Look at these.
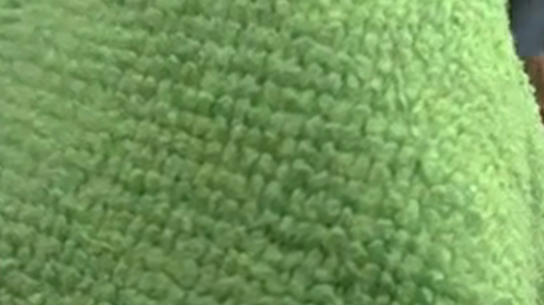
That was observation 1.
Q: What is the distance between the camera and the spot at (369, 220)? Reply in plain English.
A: I'd say 64 mm.
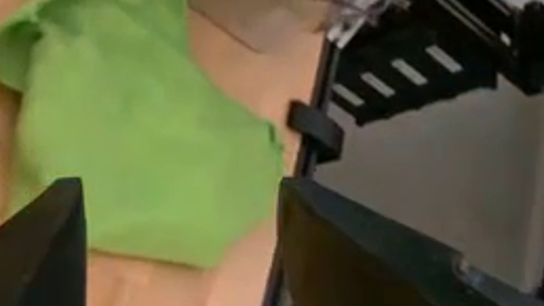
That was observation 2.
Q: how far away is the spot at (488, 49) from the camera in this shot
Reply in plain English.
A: Around 777 mm.
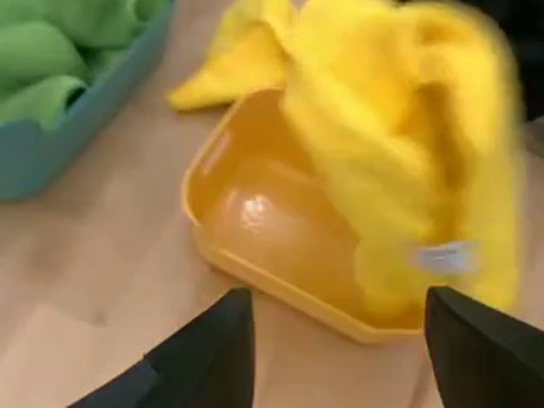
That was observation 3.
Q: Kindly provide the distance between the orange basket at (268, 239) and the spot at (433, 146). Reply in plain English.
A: roughly 235 mm
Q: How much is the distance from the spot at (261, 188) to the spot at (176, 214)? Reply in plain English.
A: They're about 78 mm apart.
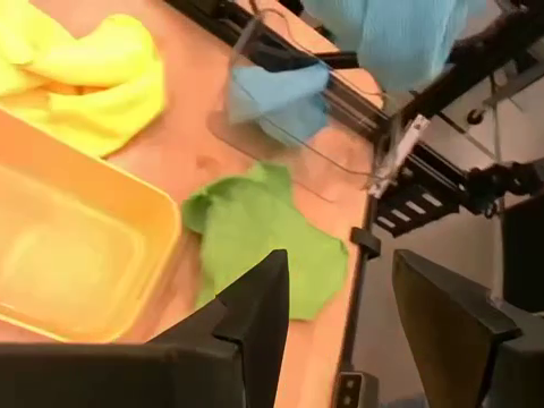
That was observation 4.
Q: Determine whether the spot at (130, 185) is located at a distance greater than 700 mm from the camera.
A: no
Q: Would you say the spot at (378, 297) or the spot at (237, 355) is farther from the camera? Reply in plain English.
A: The spot at (378, 297), it's more distant.
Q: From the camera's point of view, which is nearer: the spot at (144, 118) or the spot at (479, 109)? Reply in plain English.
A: Closer: the spot at (144, 118)
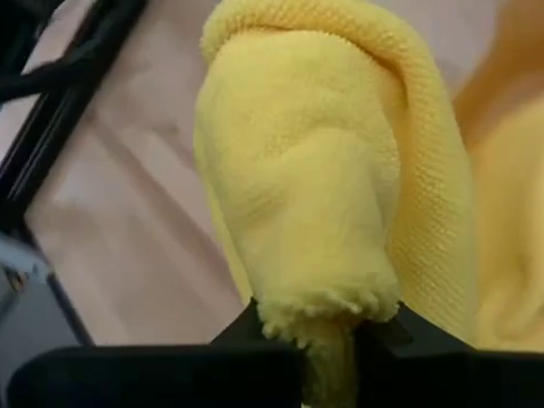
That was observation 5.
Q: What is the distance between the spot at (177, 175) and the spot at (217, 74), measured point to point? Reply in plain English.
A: Around 304 mm.
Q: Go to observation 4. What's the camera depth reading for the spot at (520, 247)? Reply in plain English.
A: Roughly 2198 mm.
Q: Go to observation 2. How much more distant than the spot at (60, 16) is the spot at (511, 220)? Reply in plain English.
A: Something like 2015 mm.
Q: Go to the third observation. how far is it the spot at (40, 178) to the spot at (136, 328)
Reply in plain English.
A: roughly 137 mm
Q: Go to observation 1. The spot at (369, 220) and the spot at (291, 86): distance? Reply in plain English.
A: I'd say 16 mm.
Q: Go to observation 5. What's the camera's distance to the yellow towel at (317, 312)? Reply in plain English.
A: Maybe 70 mm.
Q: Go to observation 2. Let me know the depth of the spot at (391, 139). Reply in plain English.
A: 2118 mm or so.
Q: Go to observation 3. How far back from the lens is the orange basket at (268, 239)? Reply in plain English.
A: Approximately 452 mm.
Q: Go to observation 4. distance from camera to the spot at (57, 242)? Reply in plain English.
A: Estimated at 368 mm.
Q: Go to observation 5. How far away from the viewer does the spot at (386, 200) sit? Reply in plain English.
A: Its depth is about 90 mm.
